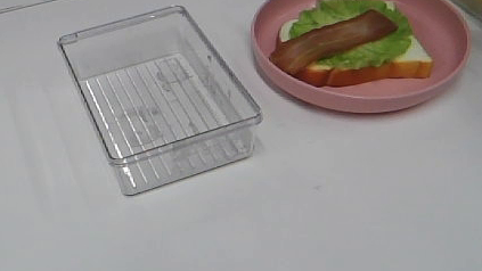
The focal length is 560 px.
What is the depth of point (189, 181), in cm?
48.5
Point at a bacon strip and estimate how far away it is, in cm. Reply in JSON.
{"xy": [328, 40], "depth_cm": 54.8}
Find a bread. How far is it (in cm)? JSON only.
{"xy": [414, 63], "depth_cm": 53.7}
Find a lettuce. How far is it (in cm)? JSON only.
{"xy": [341, 8], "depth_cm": 58.8}
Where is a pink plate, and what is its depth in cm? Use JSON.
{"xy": [439, 27], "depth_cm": 57.8}
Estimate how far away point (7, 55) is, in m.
0.622
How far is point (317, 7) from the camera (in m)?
0.594
